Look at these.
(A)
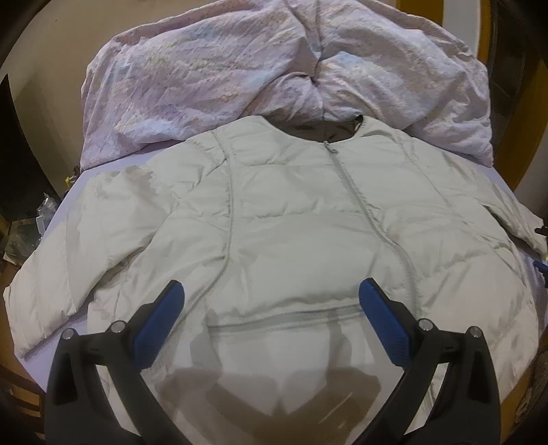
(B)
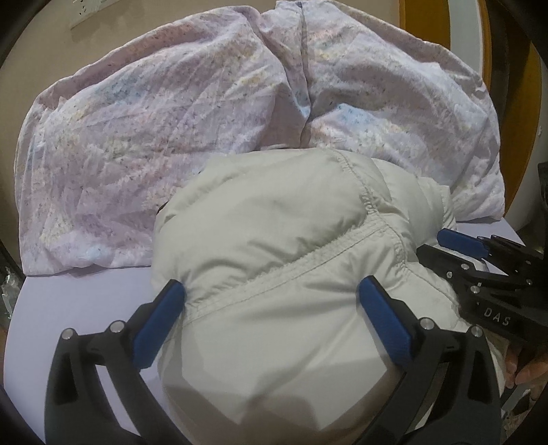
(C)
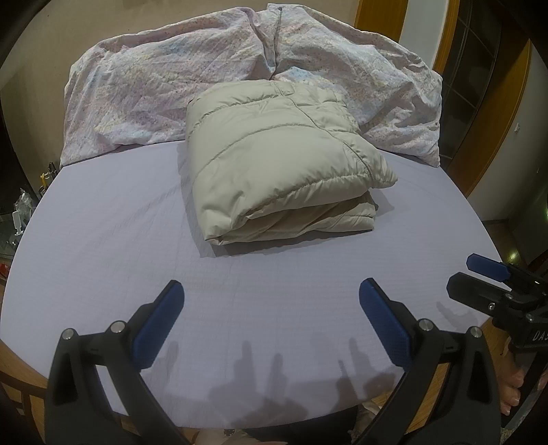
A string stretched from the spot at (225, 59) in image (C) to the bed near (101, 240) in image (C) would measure 0.441 meters.
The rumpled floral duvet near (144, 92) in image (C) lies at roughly 0.336 meters from the camera.
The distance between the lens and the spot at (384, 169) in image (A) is 0.281 meters.
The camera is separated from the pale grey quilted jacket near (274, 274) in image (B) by 0.105 meters.
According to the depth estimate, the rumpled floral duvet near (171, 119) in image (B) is 0.195 meters from the camera.
